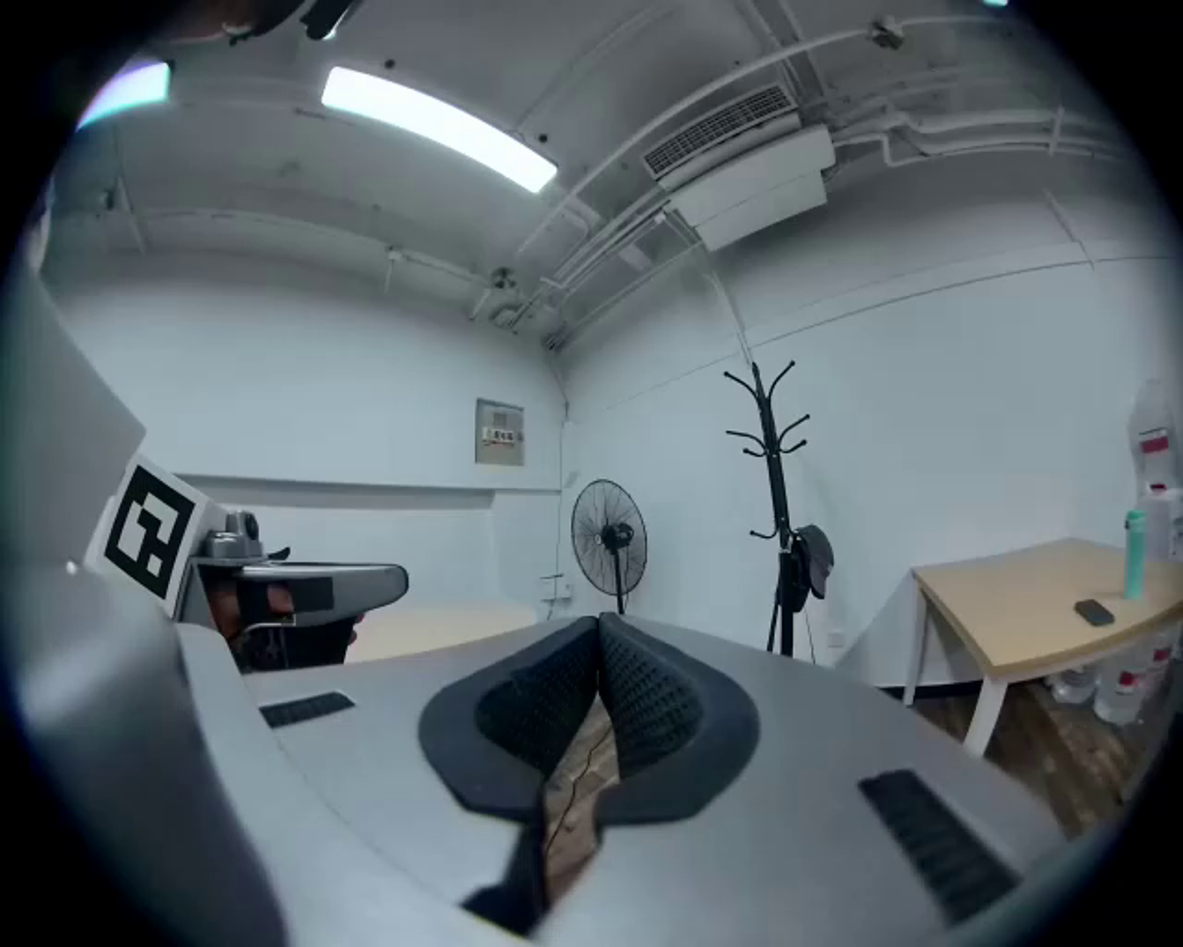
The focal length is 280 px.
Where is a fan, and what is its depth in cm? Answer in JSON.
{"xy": [610, 541], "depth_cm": 192.9}
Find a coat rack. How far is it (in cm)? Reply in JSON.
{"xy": [790, 592], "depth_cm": 94.1}
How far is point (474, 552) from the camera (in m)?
2.183
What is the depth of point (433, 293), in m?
2.008
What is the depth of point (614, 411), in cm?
244.1
